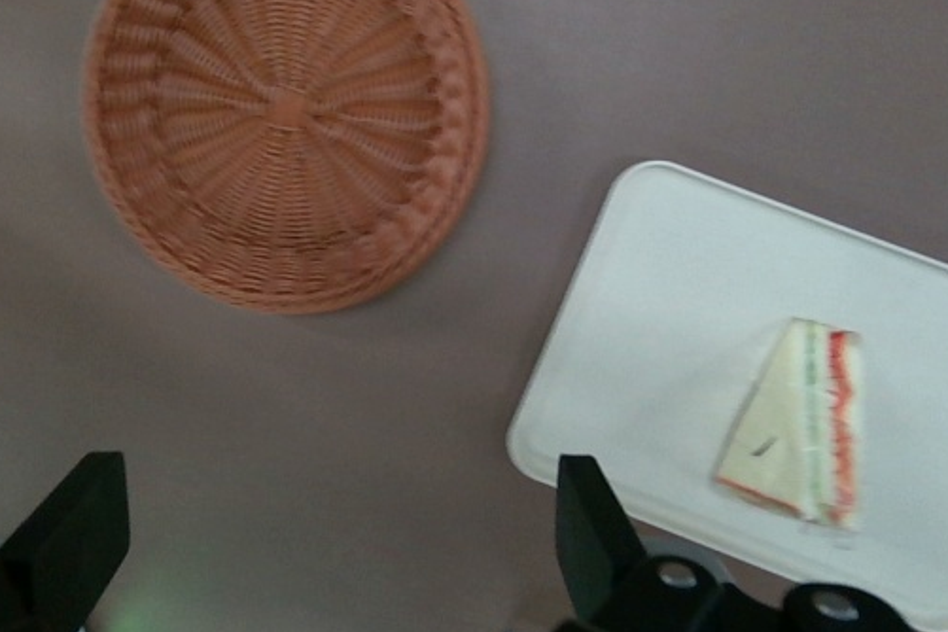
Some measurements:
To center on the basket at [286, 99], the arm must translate left.
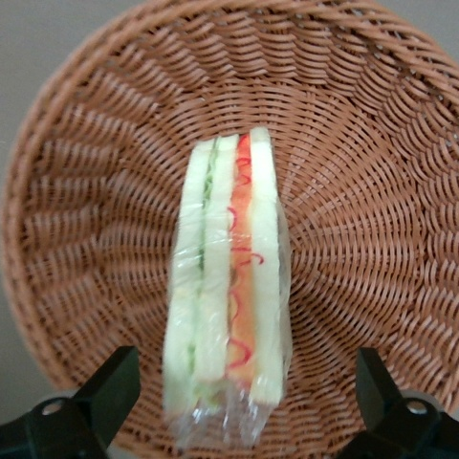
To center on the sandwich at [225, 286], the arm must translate left.
